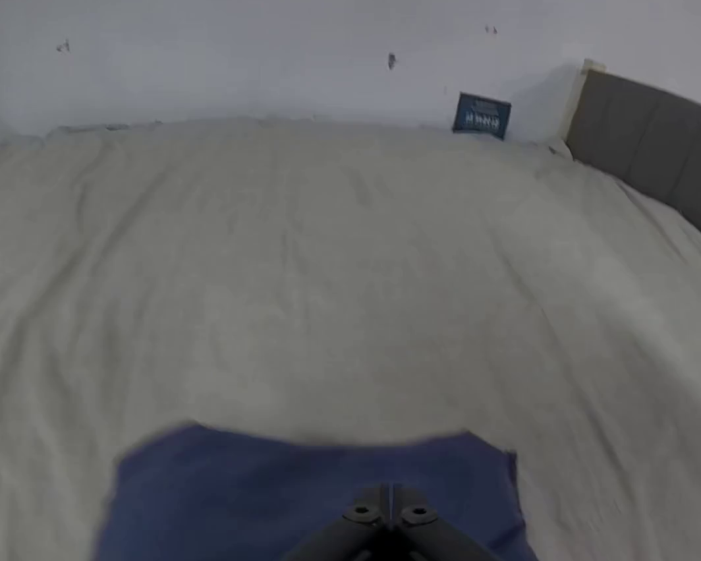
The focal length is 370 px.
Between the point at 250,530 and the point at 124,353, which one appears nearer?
the point at 250,530

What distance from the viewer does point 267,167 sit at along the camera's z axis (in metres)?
0.54

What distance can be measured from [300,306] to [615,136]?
96.0 cm

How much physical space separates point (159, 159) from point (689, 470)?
77.9 cm

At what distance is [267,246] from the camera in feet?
1.20

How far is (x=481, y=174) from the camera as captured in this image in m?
0.63

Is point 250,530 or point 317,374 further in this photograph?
point 317,374

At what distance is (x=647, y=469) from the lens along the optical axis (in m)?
0.19

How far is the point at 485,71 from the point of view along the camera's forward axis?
0.97m

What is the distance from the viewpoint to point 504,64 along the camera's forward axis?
0.96 metres

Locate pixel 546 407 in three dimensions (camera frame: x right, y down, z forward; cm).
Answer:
(14.2, 9.1, 23.6)

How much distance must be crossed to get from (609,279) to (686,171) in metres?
0.49

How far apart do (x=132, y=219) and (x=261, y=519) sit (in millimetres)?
357

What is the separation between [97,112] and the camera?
0.91m

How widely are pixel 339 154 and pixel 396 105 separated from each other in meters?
0.51

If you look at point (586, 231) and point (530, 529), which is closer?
point (530, 529)

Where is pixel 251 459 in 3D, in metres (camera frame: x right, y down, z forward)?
(-0.057, 0.097, 0.187)

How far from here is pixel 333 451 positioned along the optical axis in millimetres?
198

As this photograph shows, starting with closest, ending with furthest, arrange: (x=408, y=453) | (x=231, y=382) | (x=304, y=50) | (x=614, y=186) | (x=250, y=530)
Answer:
(x=250, y=530) → (x=408, y=453) → (x=231, y=382) → (x=614, y=186) → (x=304, y=50)

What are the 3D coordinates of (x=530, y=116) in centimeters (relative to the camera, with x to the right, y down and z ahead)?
(56.3, -54.9, 105.4)

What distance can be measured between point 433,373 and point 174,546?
0.652ft

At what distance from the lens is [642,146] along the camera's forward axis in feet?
2.26

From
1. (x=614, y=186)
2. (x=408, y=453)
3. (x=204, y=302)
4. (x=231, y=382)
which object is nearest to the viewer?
(x=408, y=453)
